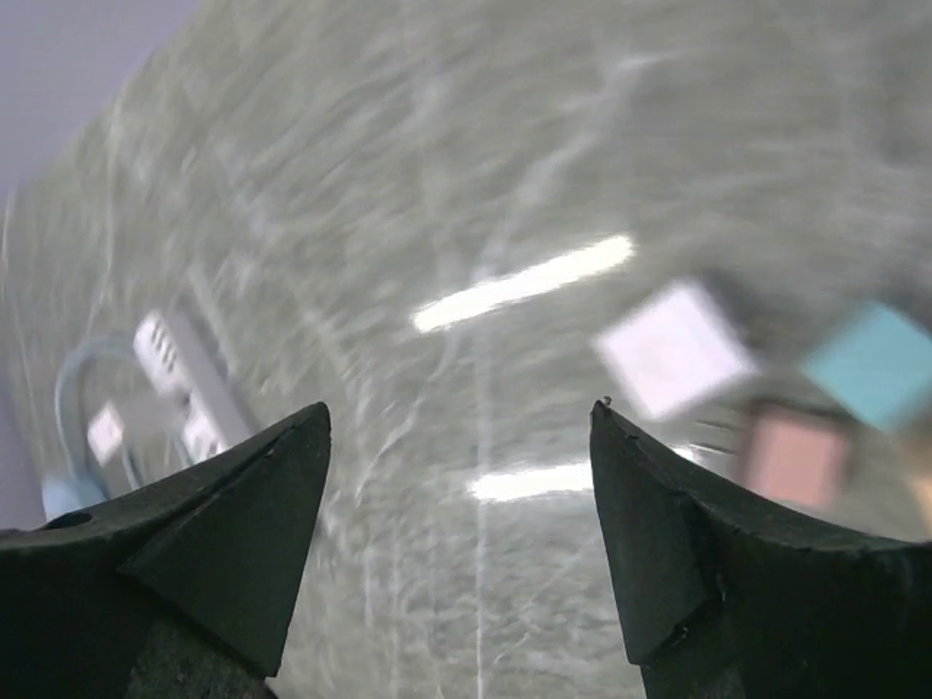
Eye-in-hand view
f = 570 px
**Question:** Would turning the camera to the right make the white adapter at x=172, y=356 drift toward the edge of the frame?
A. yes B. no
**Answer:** A.

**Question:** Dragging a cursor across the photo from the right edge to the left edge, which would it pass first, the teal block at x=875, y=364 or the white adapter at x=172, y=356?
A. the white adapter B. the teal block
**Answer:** B.

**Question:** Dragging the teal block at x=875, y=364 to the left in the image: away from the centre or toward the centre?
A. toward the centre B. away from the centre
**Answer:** A.

